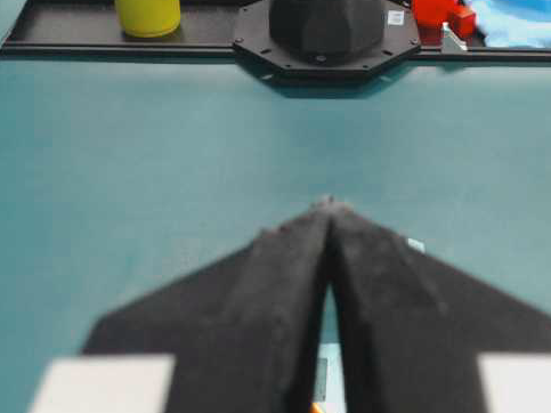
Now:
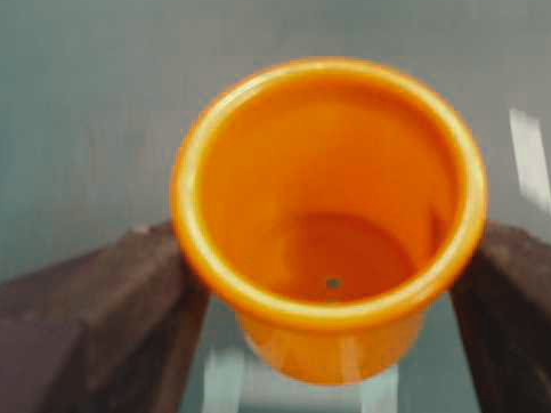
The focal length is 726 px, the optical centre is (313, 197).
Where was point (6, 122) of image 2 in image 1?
[143, 273]
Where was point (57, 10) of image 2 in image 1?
[166, 223]
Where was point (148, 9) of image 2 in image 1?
[215, 223]
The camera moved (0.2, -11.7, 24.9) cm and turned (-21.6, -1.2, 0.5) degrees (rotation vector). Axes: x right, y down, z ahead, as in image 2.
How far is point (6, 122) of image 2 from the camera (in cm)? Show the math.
Match in image 1: (143, 273)
Lens distortion: small
Corrected for the turn = (143, 273) rotated by (21.6, 1.2, -0.5) degrees = (153, -4)
Disparity in x = 153 - 6 = 147 px
Pixels from centre = 153 - 313 = -160 px
Depth = (focal length * move right - pixels from centre * move ahead) / disparity = (726 * 0.2 - (-160) * 24.9) / 147 = (145.2 - (-3984)) / 147 = 4129.2 / 147 = 28.1 cm
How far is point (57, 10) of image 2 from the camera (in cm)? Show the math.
Match in image 1: (166, 223)
Lens distortion: small
Corrected for the turn = (166, 223) rotated by (21.6, 1.2, -0.5) degrees = (173, -59)
Disparity in x = 173 - 57 = 116 px
Pixels from centre = 173 - 313 = -140 px
Depth = (focal length * move right - pixels from centre * move ahead) / disparity = (726 * 0.2 - (-140) * 24.9) / 116 = (145.2 - (-3486)) / 116 = 3631.2 / 116 = 31.3 cm
